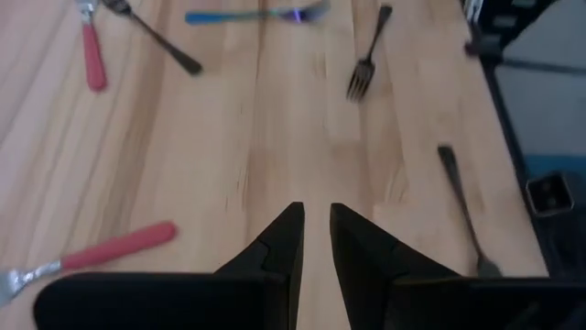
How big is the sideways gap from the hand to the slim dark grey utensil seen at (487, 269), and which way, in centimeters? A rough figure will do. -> right by 19 cm
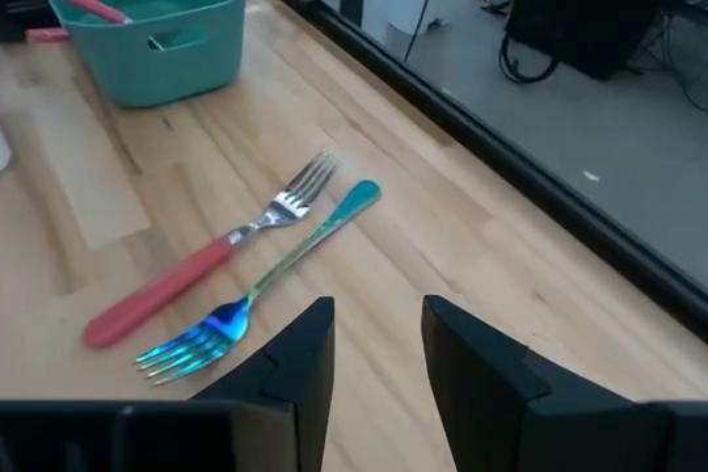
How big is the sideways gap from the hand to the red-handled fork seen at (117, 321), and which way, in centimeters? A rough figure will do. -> left by 14 cm
